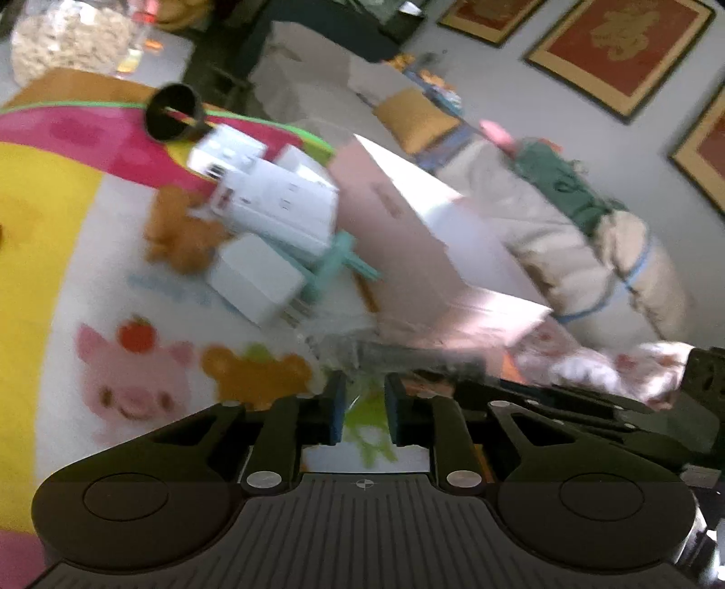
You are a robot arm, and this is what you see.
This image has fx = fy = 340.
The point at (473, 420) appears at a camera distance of 92 millimeters.
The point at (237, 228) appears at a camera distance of 204 millimeters.
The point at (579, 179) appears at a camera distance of 899 millimeters.
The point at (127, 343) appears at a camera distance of 117 millimeters.
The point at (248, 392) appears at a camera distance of 143 millimeters.
